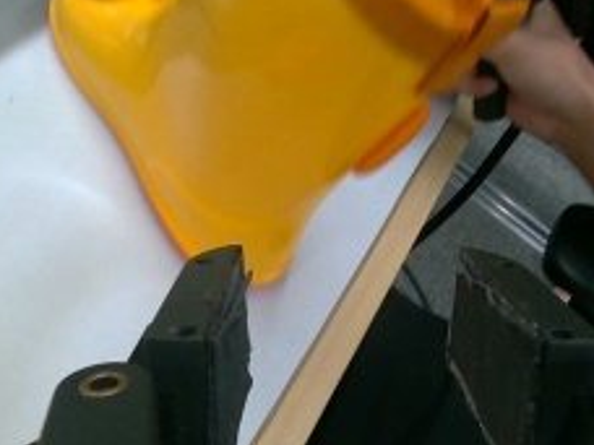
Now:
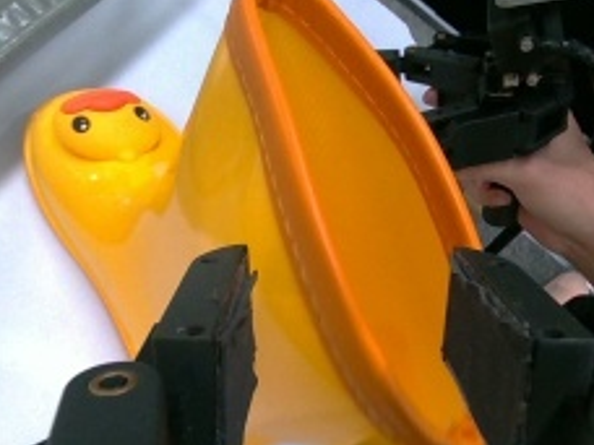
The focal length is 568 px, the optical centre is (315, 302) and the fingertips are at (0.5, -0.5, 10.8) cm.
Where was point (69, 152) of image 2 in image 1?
out of view
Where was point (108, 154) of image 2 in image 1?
out of view
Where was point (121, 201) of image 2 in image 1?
[136, 33]
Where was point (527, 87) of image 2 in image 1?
out of view
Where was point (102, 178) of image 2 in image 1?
[120, 13]
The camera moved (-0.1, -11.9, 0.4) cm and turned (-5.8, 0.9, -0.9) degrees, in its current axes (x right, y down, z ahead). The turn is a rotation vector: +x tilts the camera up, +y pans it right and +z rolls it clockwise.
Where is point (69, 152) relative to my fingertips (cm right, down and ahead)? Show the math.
In image 1: out of view, so can't triangulate
Depth ≈ 26.4 cm
Right of the camera ≈ -11.6 cm
Down from the camera ≈ -7.1 cm
From the fingertips = (right, down, depth) - fingertips = (-11.6, -7.1, 26.4) - (0.5, -0.5, 10.8) = (-12.1, -6.6, 15.6) cm
Between the fingers? no
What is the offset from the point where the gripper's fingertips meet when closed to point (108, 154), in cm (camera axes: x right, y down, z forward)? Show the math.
In image 1: out of view, so can't triangulate
Depth ≈ 26.2 cm
Right of the camera = (x - centre x) * depth / focal length = (108 - 315) * 26.2 / 568 = -9.5 cm
Down from the camera = (y - centre y) * depth / focal length = (154 - 302) * 26.2 / 568 = -6.8 cm
From the fingertips = (right, down, depth) - fingertips = (-9.5, -6.8, 26.2) - (0.5, -0.5, 10.8) = (-10.0, -6.3, 15.4) cm
Between the fingers? no
